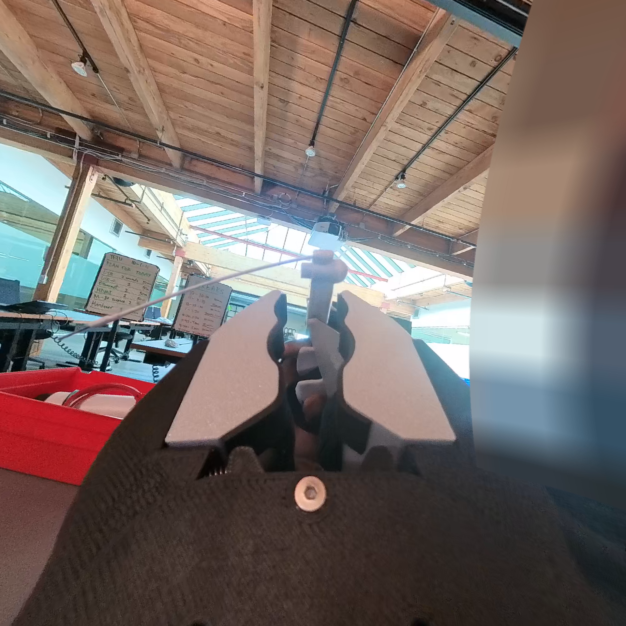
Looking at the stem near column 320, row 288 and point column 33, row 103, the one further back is point column 33, row 103.
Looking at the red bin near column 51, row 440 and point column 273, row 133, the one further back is point column 273, row 133.
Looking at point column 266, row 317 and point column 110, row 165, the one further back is point column 110, row 165.
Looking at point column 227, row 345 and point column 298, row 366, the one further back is point column 298, row 366.
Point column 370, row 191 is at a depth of 407 cm.
